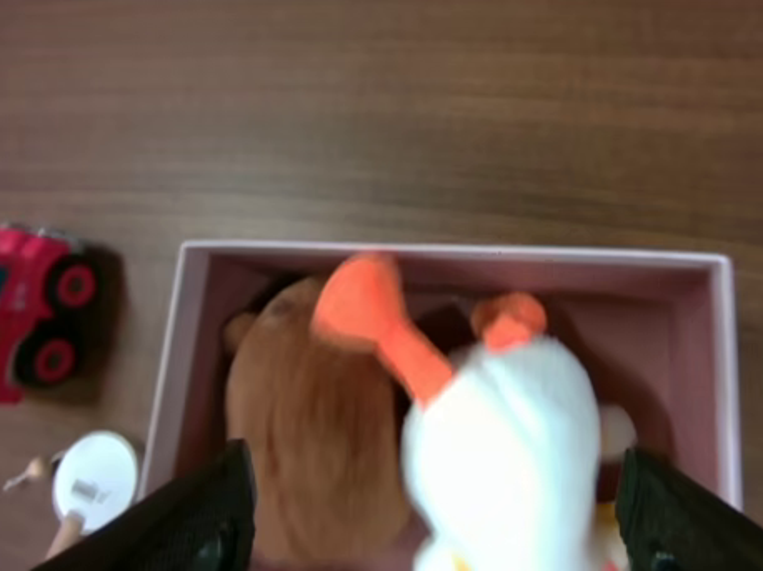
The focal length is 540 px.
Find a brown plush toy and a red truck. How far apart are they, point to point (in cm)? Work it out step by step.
Brown plush toy: at (309, 390), depth ≈ 18.4 cm
Red truck: at (9, 287), depth ≈ 27.5 cm
Difference across the image ≈ 18.1 cm
Depth difference = 27.5 − 18.4 = 9.1 cm
Distance = √(difference across the image² + depth difference²) = √(18.1² + 9.1²) = 20.3 cm
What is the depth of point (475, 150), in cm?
28.9
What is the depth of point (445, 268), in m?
0.21
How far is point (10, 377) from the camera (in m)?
0.28
